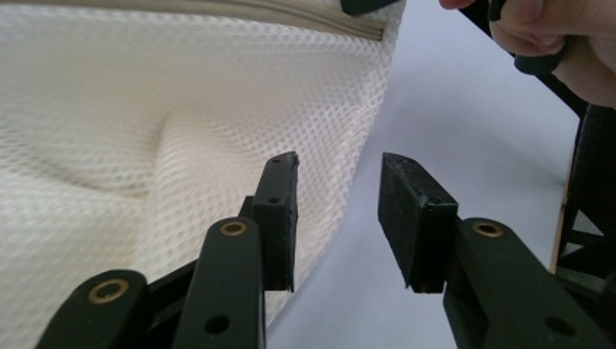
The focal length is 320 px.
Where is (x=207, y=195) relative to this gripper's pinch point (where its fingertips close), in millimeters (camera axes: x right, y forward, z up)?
(-61, 47, -9)

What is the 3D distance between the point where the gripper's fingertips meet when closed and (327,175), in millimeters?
90

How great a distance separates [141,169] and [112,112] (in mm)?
34

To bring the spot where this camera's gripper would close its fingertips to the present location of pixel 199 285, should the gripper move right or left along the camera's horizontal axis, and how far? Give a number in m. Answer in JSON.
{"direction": "left", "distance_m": 0.029}

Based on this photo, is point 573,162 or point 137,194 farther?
point 573,162

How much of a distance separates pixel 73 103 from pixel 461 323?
0.190m

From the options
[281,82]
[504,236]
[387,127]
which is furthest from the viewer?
[387,127]

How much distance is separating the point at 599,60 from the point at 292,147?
0.183m

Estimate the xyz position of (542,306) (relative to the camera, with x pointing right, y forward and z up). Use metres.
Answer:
(0.039, 0.052, -0.022)

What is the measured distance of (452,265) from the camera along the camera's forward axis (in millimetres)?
75

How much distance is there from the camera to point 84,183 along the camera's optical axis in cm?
15.7

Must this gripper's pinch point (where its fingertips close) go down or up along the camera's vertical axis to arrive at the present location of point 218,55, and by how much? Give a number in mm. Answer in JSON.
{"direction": "up", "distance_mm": 64}

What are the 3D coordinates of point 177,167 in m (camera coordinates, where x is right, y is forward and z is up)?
(-0.067, 0.162, 0.004)

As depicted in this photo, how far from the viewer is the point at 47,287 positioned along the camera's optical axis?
0.123 m

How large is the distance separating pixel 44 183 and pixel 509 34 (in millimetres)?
252

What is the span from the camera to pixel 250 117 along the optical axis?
0.194m

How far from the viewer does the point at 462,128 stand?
283 mm

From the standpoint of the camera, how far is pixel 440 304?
0.197 m

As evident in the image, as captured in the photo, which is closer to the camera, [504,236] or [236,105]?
[504,236]

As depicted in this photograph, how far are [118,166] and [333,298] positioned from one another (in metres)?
0.134

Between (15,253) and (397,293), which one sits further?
(397,293)

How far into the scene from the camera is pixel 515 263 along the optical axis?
0.062 meters

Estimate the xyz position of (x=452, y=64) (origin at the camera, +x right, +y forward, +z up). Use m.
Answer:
(0.148, 0.323, 0.113)

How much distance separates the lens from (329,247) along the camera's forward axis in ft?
0.612

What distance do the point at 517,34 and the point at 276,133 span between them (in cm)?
14.6

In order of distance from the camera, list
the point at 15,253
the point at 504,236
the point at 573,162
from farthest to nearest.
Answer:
the point at 573,162 → the point at 15,253 → the point at 504,236

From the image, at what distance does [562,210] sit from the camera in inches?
11.28
